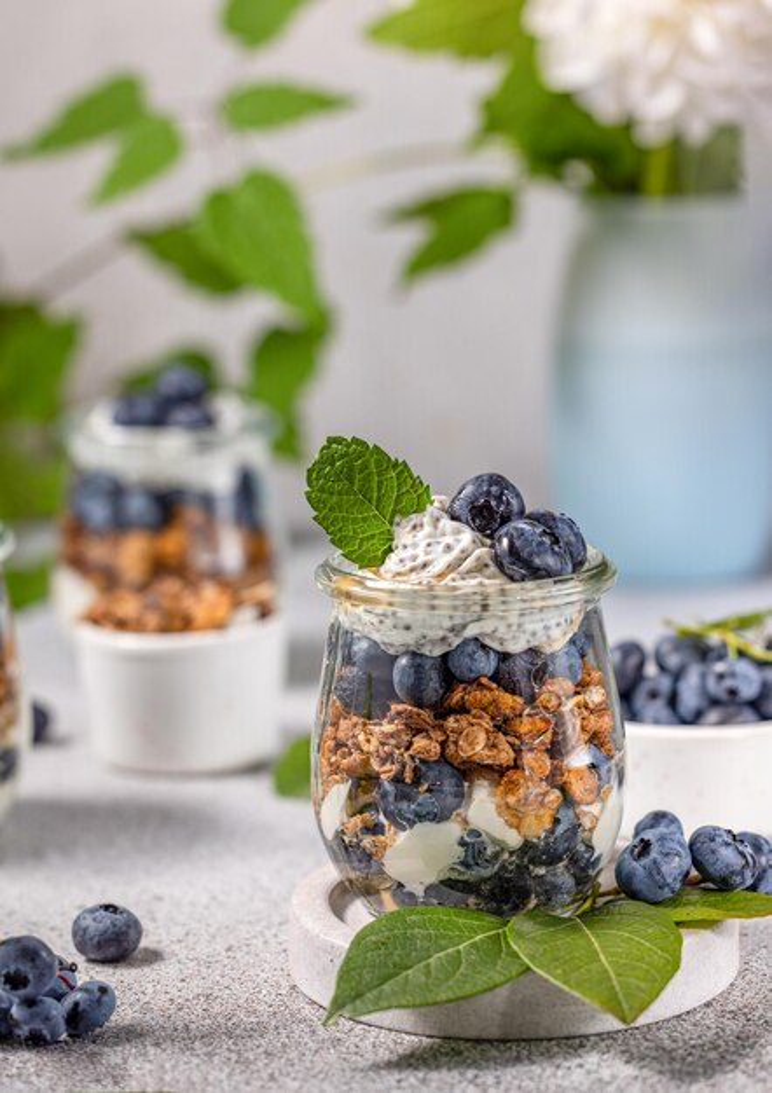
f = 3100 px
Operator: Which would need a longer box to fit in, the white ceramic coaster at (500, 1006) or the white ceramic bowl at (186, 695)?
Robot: The white ceramic coaster is larger.
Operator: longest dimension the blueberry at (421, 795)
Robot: I'd put the blueberry at (421, 795) at 0.9 inches.
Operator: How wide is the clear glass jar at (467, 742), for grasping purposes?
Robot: Best guess: 3.2 inches.
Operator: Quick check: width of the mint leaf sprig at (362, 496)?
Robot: Around 1.1 inches, I'd say.
